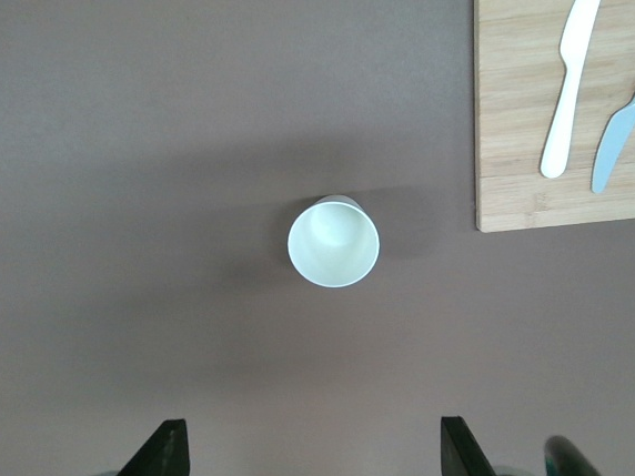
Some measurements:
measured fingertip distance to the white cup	29.0 cm.
